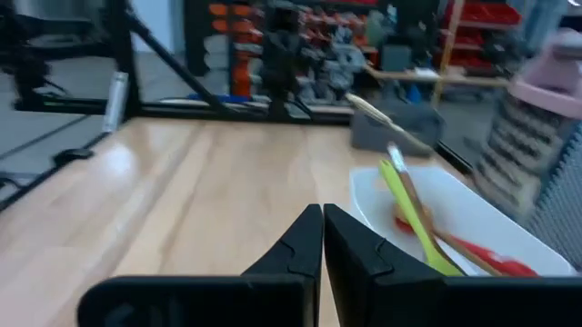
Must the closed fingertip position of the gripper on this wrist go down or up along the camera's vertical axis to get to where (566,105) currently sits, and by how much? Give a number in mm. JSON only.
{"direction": "up", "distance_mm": 73}

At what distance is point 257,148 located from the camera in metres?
0.616

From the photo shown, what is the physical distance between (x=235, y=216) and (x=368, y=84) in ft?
7.536

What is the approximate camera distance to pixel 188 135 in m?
0.648

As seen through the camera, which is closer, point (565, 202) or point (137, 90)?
point (565, 202)

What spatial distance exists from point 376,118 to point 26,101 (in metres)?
0.818

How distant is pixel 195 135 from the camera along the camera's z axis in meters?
0.652

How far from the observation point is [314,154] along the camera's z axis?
61.0 cm

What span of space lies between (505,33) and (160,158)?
4756 mm

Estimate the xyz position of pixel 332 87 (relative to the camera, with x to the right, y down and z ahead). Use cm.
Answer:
(30.6, -61.2, 229.2)

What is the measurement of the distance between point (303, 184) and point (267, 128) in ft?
0.904

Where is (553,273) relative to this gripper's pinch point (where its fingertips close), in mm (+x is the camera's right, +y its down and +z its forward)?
(214, 74, 144)

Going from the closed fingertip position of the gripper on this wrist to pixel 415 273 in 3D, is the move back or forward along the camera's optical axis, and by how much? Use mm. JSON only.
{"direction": "back", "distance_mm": 51}

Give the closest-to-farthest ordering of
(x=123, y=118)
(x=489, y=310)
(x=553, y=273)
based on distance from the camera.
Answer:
(x=489, y=310)
(x=553, y=273)
(x=123, y=118)

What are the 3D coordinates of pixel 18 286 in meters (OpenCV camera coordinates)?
(-0.264, 0.116, 0.283)

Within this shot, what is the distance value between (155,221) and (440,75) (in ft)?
7.483

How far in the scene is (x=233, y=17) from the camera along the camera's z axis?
2390mm

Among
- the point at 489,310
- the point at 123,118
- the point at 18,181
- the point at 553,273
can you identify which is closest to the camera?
the point at 489,310

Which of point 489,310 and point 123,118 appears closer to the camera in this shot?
point 489,310

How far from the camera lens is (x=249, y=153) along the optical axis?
58.6 centimetres

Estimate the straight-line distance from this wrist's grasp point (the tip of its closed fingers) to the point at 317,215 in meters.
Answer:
0.016

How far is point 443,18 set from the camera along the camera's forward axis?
11.880 feet

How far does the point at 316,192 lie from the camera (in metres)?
0.478

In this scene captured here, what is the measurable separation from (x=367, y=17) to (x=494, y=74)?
1185mm

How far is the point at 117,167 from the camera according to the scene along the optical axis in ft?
1.646

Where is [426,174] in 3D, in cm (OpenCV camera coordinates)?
(17.9, 1.1, 39.4)
